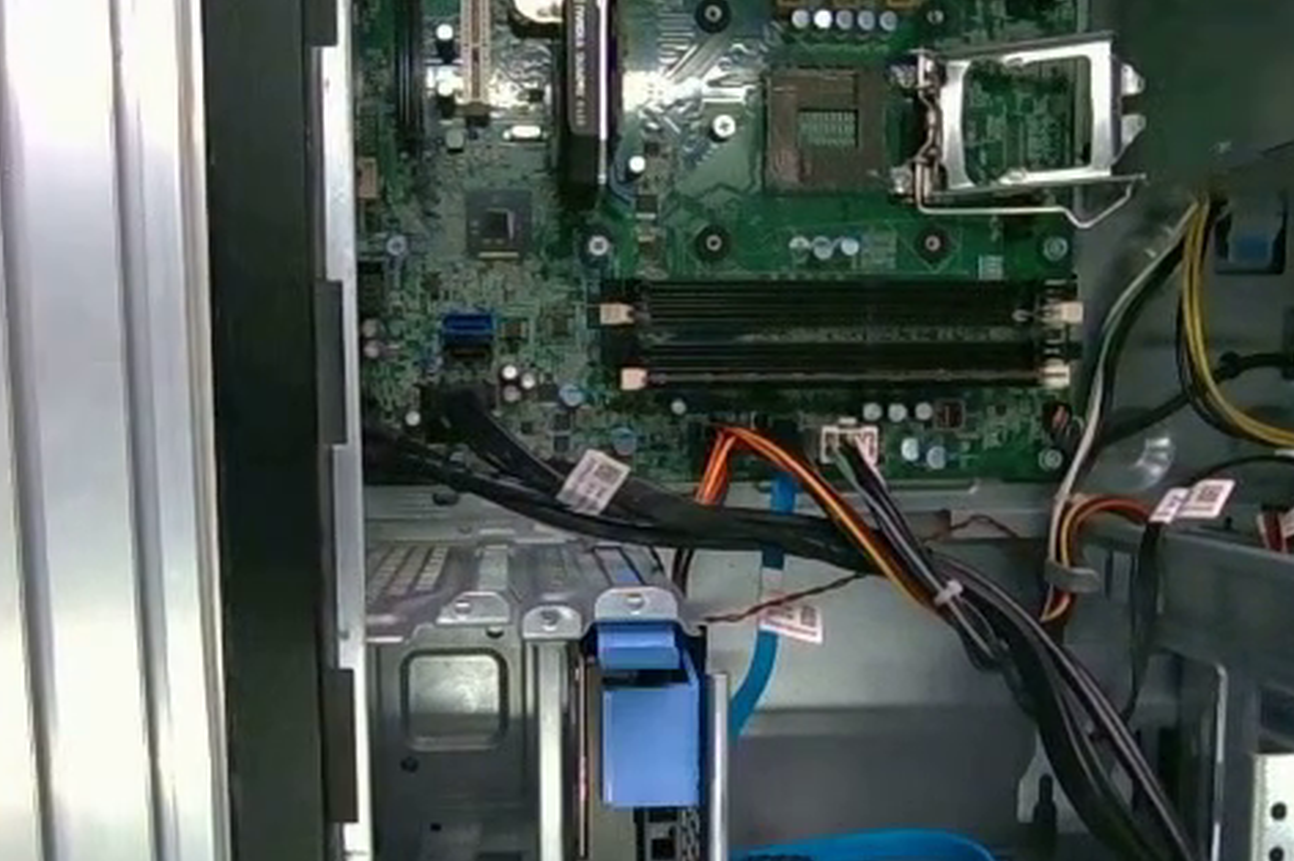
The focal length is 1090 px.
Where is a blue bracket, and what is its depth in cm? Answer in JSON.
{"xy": [648, 747], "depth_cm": 23.3}
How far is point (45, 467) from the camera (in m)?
0.378
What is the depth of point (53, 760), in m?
0.386
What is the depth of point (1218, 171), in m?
0.315
